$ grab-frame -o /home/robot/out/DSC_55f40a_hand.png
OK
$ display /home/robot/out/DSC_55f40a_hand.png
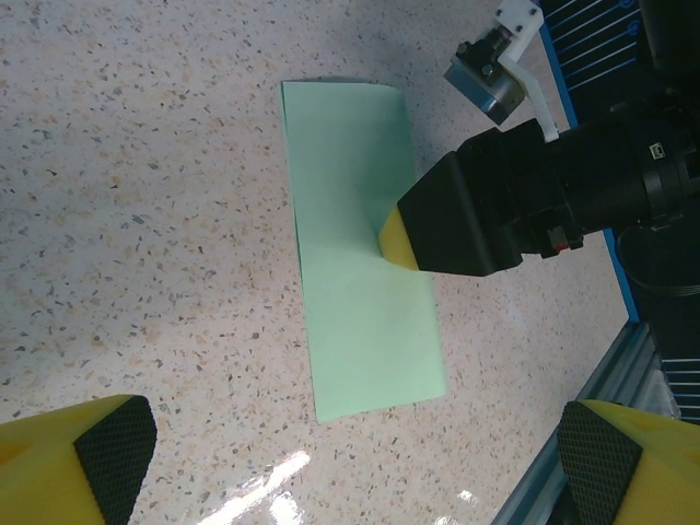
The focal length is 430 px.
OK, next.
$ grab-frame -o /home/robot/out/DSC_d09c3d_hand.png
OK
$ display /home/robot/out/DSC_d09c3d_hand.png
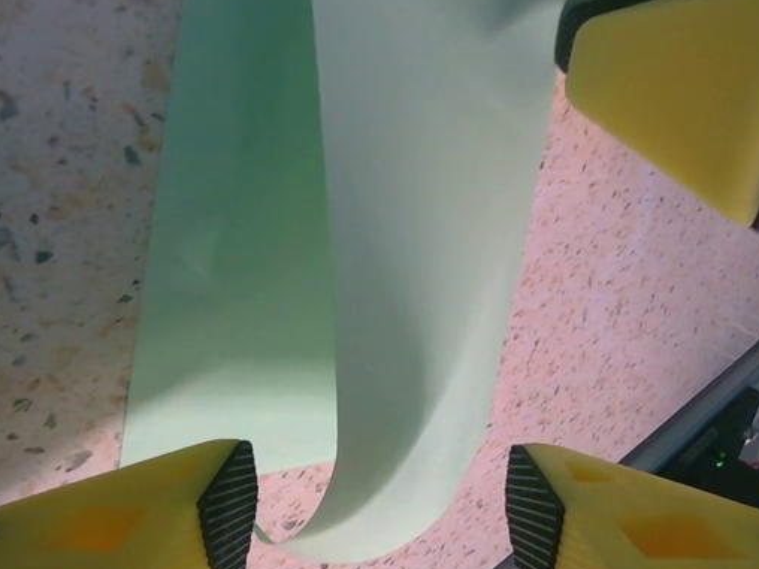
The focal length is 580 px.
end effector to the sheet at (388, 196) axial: 4.7 cm
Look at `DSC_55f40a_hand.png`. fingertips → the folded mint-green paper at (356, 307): 16.0 cm
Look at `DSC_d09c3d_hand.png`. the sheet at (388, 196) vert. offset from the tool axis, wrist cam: up by 2.8 cm
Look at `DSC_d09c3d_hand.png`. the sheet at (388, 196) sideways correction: right by 0.1 cm
